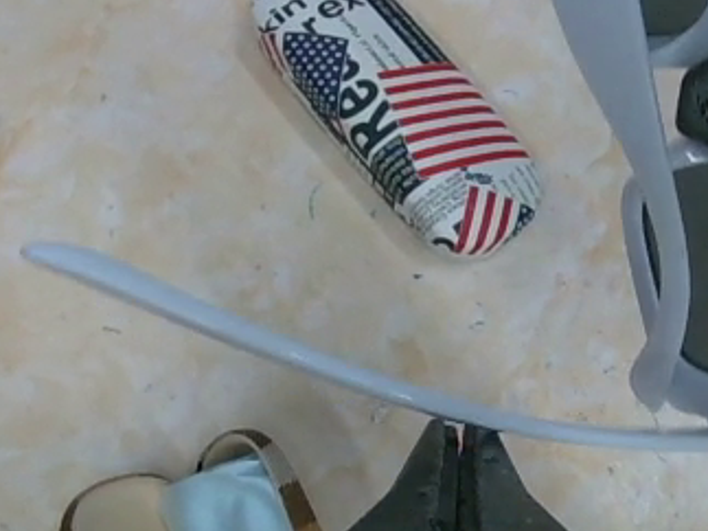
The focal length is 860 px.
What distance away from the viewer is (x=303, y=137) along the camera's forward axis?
40.4 cm

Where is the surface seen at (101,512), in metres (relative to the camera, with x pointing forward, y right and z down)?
(0.308, -0.089, 0.088)

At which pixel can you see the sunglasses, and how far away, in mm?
(606,71), 147 mm

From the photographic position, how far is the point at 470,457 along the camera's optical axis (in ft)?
0.408

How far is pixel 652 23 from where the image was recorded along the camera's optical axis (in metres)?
0.152

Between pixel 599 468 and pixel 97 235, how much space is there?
0.785ft

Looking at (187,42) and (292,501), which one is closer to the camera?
(292,501)

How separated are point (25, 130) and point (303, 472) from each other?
0.655 feet

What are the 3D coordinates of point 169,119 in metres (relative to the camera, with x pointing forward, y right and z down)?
(0.409, -0.083, -0.066)

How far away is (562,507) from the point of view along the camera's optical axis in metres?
0.345

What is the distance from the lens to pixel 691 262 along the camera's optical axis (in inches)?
6.71

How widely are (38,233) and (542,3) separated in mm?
260

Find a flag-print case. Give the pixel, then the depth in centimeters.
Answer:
(393,104), 36.4 centimeters

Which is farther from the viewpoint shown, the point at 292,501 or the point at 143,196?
the point at 143,196

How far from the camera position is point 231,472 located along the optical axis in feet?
0.999

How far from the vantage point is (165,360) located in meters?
0.371

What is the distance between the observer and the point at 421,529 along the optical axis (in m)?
0.095

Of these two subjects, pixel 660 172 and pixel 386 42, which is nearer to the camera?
pixel 660 172

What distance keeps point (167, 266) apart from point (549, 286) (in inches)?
6.60

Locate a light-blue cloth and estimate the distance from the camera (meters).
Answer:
(185, 514), 0.320 meters
